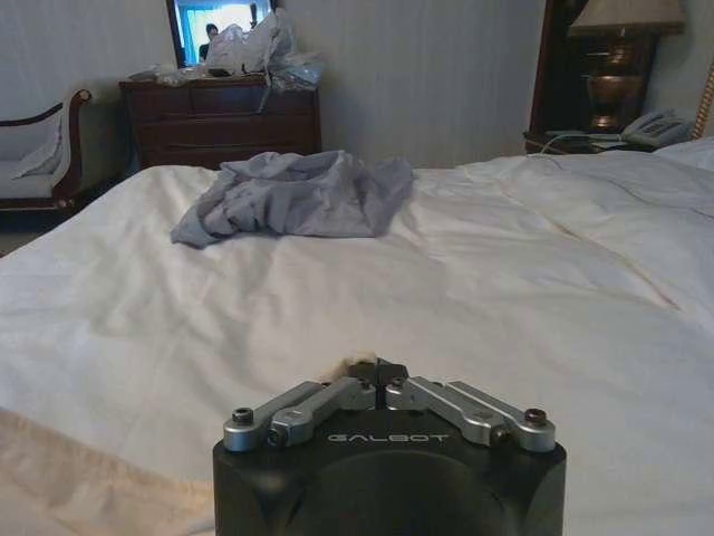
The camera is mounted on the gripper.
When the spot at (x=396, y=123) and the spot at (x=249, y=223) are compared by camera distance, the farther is the spot at (x=396, y=123).
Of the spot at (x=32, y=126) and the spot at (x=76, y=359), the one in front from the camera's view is the spot at (x=76, y=359).
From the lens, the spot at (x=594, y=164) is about 1.145 m away.
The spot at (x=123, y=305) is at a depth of 0.583 m.
